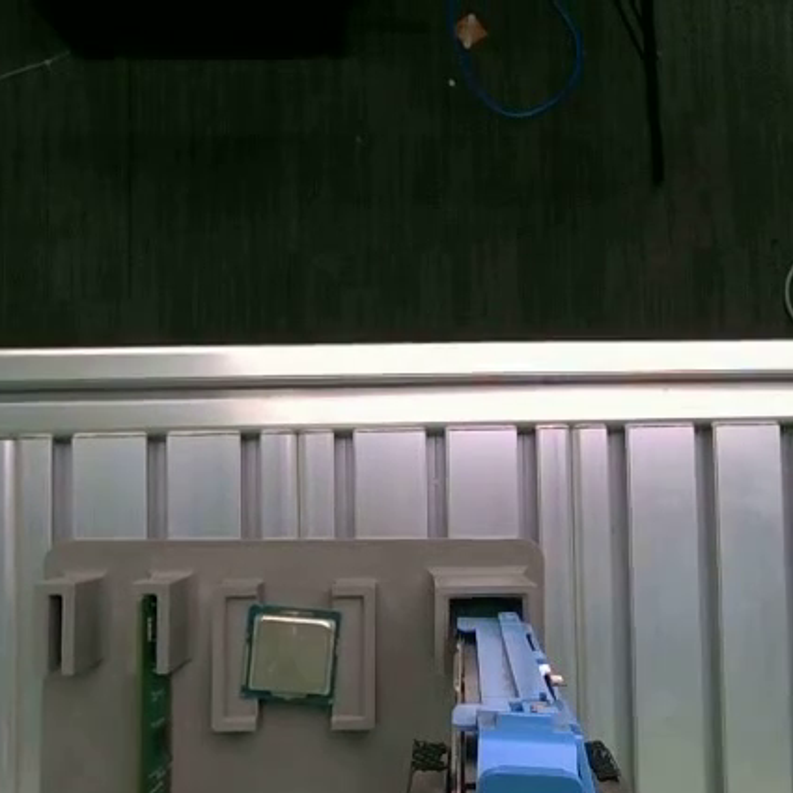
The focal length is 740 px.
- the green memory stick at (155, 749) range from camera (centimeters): 28.7
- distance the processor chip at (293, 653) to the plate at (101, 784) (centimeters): 9.8
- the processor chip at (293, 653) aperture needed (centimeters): 3.5
